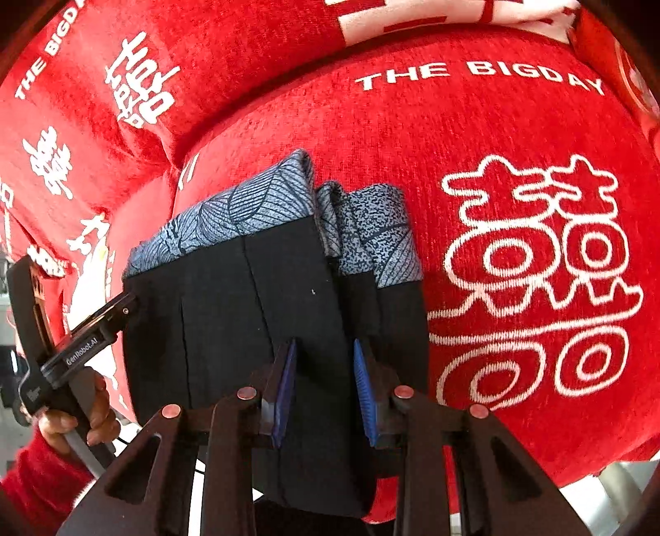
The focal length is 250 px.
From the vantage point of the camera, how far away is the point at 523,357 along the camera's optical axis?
0.11 m

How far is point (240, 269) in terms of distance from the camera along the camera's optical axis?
5.51 inches

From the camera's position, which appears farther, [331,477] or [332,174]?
[332,174]

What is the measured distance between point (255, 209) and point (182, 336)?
11.6 cm

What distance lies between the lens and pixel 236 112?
10.88 inches

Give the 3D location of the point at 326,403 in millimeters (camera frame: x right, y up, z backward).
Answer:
(1, -62, -118)

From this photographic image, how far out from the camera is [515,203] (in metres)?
0.13

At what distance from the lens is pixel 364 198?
12.3 cm

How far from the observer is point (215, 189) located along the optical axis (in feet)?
0.88

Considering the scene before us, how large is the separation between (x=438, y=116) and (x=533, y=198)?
0.10 meters

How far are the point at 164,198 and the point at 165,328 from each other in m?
0.29

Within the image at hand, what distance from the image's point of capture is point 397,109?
177 millimetres

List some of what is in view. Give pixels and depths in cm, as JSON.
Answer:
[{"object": "red sofa cover", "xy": [495, 136], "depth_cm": 13.7}, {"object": "black pants", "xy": [264, 301], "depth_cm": 13.2}]

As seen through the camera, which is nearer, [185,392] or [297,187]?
[297,187]

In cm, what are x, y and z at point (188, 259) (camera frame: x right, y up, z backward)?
(-9.9, 1.5, -16.5)

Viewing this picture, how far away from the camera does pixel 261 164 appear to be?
23.3 cm

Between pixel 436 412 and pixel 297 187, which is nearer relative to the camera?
pixel 436 412

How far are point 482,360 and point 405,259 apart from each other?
0.260 feet
